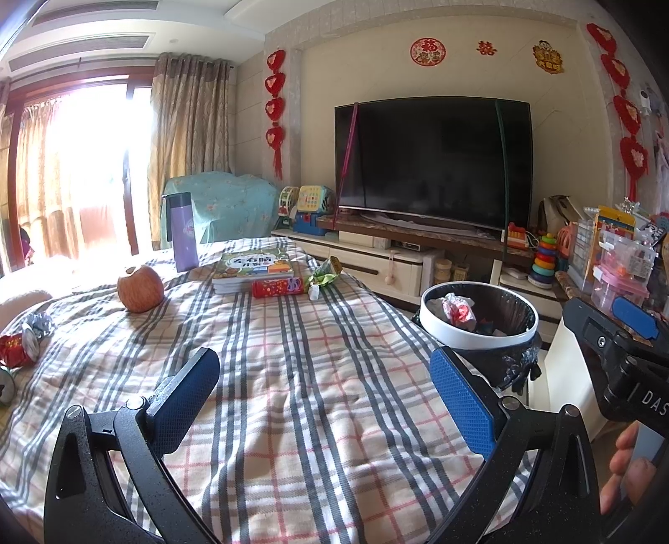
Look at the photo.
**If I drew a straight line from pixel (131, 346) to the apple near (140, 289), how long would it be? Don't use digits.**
One hundred twenty-seven millimetres.

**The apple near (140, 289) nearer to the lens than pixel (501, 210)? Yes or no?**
Yes.

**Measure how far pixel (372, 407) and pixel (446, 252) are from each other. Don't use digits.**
One thousand three hundred two millimetres.

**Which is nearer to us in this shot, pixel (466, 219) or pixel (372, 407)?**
Pixel (372, 407).

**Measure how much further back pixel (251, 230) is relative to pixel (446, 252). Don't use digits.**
Five hundred seventeen millimetres.

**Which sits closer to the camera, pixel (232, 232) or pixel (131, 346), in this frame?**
Pixel (131, 346).

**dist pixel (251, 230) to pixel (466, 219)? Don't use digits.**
One thousand four hundred thirty-six millimetres.

